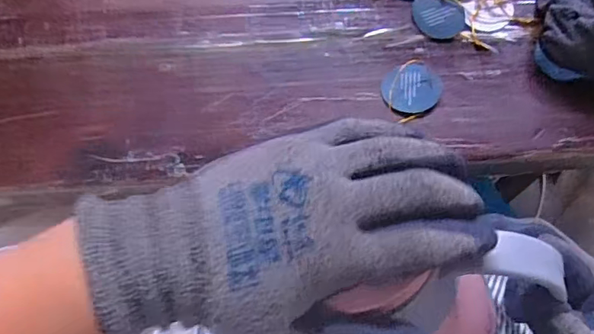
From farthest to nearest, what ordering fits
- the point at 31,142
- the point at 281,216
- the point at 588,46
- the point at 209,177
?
the point at 31,142, the point at 588,46, the point at 209,177, the point at 281,216

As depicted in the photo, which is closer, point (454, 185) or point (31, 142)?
point (454, 185)

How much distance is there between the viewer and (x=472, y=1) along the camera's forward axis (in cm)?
48.0

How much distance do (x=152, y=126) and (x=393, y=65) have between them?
0.727ft

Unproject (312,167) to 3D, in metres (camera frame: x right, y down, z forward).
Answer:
(0.008, 0.000, 0.230)

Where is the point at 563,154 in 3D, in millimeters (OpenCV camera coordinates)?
(246, -12, 445)

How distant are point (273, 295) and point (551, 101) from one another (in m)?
0.363

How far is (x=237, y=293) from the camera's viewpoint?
0.718 ft

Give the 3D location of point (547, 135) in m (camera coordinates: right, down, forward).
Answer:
(0.232, -0.030, 0.448)

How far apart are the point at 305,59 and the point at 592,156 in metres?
0.282

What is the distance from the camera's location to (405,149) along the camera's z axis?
0.242 m

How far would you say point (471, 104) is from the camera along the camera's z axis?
1.511ft

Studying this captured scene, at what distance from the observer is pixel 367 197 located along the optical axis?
218 millimetres

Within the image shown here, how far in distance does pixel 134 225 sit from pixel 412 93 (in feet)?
0.985

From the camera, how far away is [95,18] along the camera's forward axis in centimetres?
52.4

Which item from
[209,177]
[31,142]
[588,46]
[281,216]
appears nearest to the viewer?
[281,216]

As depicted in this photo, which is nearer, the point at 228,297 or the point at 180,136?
the point at 228,297

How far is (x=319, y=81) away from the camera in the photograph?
0.478 m

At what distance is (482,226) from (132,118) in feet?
1.136

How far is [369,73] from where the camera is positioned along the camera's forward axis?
476 mm

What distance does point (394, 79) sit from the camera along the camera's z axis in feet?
1.532

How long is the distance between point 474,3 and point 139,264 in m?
0.398

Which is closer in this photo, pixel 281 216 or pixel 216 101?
pixel 281 216
